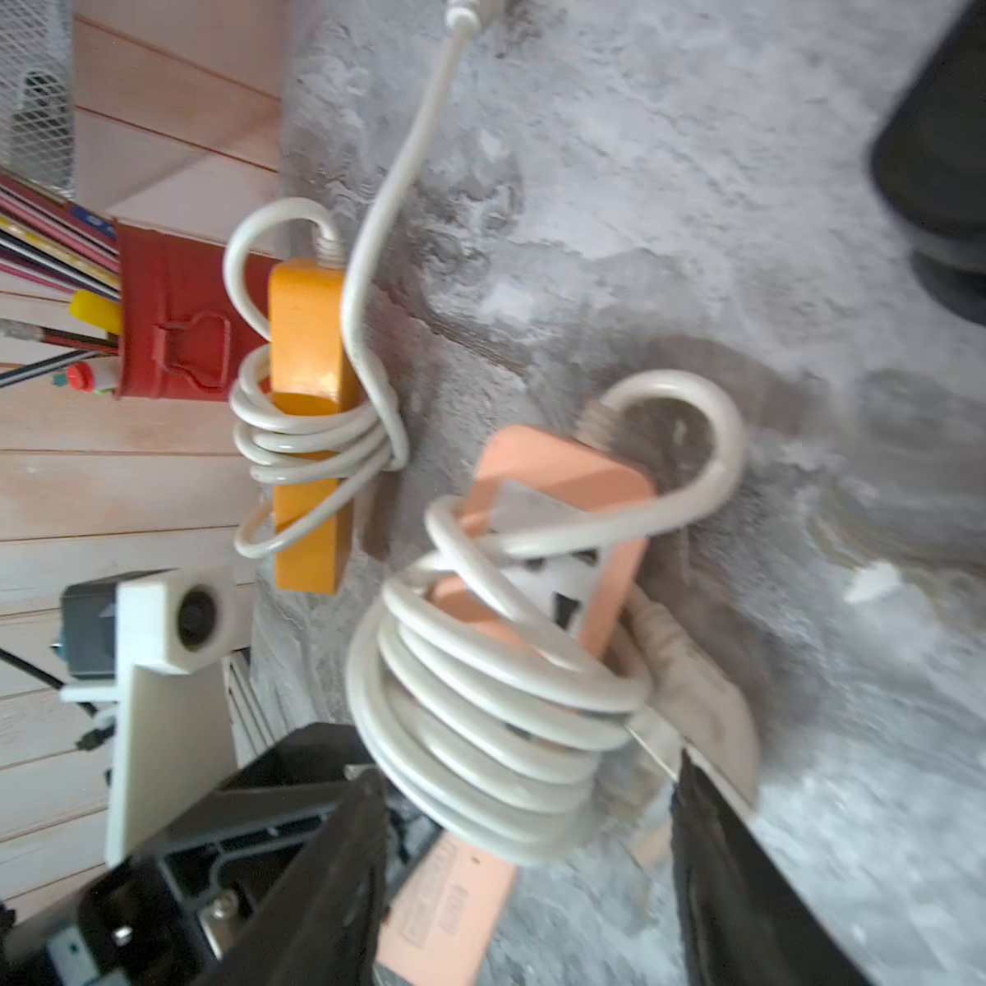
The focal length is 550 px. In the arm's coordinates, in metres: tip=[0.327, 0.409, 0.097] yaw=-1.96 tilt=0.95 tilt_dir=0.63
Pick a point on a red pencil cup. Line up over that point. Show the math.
Red pencil cup: at (184, 343)
Going straight down, the gripper lands at: (767, 687)
Offset right in the picture ≈ -0.292 m
Offset up in the picture ≈ 0.119 m
Picture right, in the arm's axes = (cos(yaw), sin(yaw)) = (cos(-1.96), sin(-1.96)) = (-0.379, -0.925)
Picture up, in the arm's axes = (-sin(yaw), cos(yaw)) = (0.925, -0.379)
Move = offset right * picture right + offset up * picture up = -0.292 * (-0.379, -0.925) + 0.119 * (0.925, -0.379) = (0.221, 0.225) m
Target = tip + move = (0.327, 0.409) + (0.221, 0.225) = (0.548, 0.634) m
Distance to move = sqrt(0.221^2 + 0.225^2) = 0.315 m
Lined up before the move (within 0.02 m)? 0.315 >= 0.02, so no
